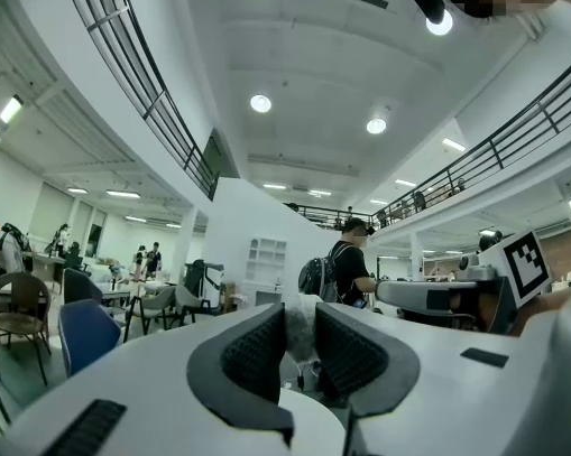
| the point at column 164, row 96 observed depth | 97 inches |
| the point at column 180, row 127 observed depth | 132 inches |
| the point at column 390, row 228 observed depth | 226 inches |
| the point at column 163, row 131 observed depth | 108 inches |
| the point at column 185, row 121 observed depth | 140 inches |
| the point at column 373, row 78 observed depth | 143 inches |
